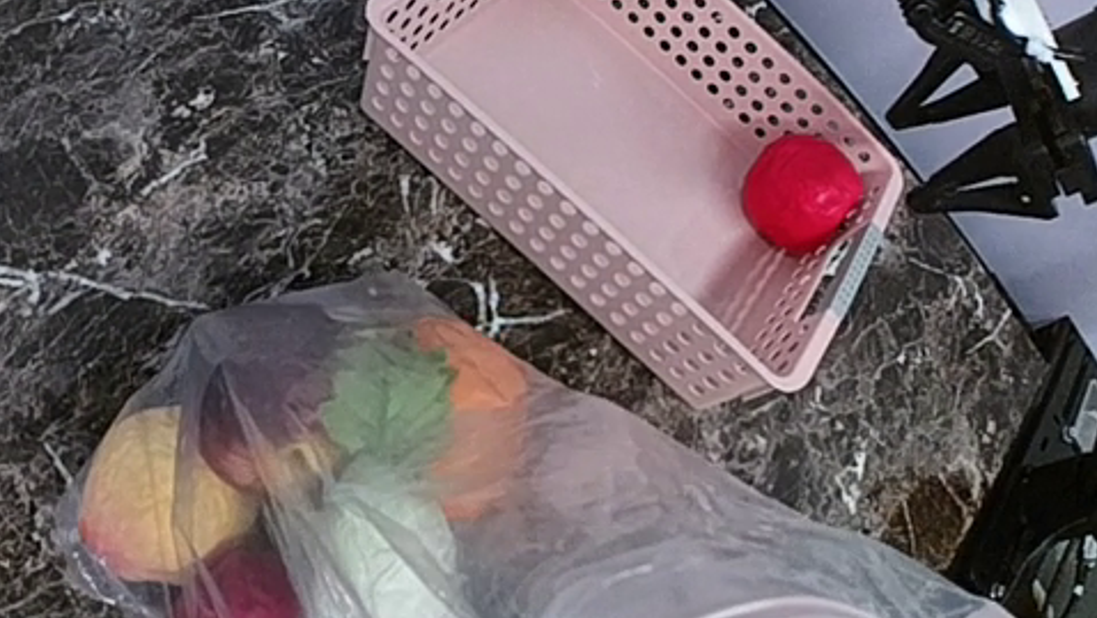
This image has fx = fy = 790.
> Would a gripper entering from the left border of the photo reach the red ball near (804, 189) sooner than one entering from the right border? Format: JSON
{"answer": "no"}
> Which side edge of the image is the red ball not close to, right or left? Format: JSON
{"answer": "left"}
